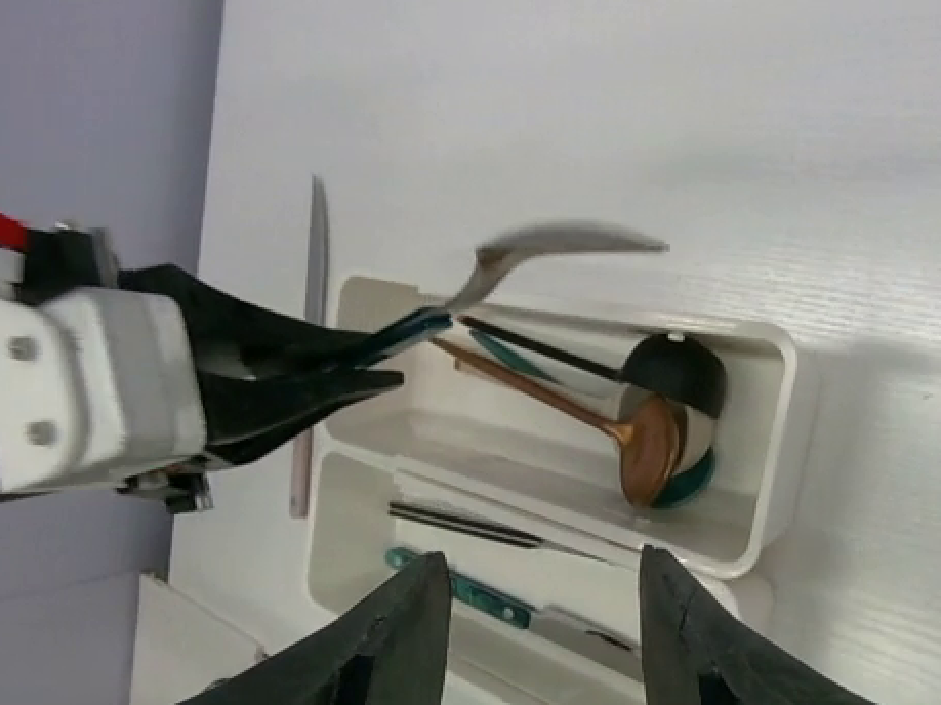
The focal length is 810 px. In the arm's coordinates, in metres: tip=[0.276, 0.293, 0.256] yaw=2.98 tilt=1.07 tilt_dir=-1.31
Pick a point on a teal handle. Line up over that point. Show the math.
Teal handle: pixel (470, 591)
Where the gripper would land: (894, 532)
Gap right in the picture ≈ -0.230 m
Gap up in the picture ≈ -0.035 m
Picture right, in the arm's axes = (cos(yaw), sin(yaw)) = (cos(2.98), sin(2.98)) = (-0.987, 0.161)
Picture up, in the arm's axes = (-sin(yaw), cos(yaw)) = (-0.161, -0.987)
Move = gap right × picture right + gap up × picture up = -0.230 × (-0.987, 0.161) + (-0.035) × (-0.161, -0.987) = (0.233, -0.002) m
New position = tip + move = (0.276, 0.293) + (0.233, -0.002) = (0.509, 0.291) m
Distance to move = √(0.233² + (-0.002)²) = 0.233 m
Lined up before moving (within 0.02 m)? 0.233 ≥ 0.02, so no
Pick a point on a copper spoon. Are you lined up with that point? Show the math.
Copper spoon: pixel (646, 441)
Where the gripper would land: (894, 532)
Gap right in the picture ≈ -0.085 m
Gap up in the picture ≈ 0.039 m
Picture right, in the arm's axes = (cos(yaw), sin(yaw)) = (cos(2.98), sin(2.98)) = (-0.987, 0.161)
Picture up, in the arm's axes = (-sin(yaw), cos(yaw)) = (-0.161, -0.987)
Move = gap right × picture right + gap up × picture up = -0.085 × (-0.987, 0.161) + 0.039 × (-0.161, -0.987) = (0.078, -0.052) m
New position = tip + move = (0.276, 0.293) + (0.078, -0.052) = (0.354, 0.241) m
Distance to move = √(0.078² + (-0.052)²) = 0.094 m
Lined up (within 0.02 m)? 0.094 ≥ 0.02, so no
